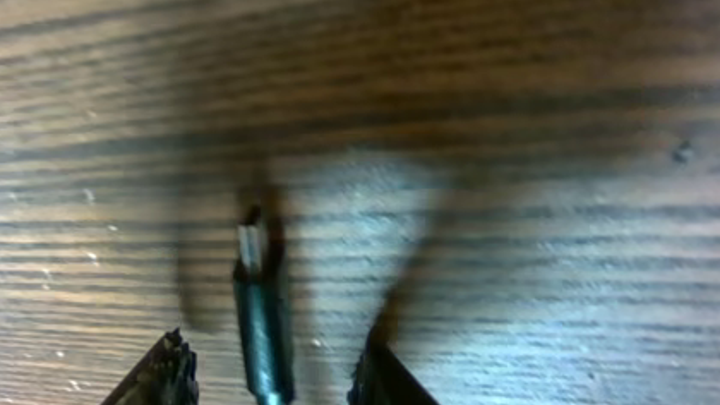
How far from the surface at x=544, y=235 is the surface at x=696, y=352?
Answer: 0.031m.
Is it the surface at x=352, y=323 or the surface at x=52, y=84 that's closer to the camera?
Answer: The surface at x=52, y=84.
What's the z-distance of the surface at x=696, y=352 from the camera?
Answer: 0.089m.
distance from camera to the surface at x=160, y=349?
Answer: 0.083m.
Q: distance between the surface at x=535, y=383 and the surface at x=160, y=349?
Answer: 0.061m.
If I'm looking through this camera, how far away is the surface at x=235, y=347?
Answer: 0.105m.
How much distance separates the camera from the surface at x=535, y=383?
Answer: 0.098m.
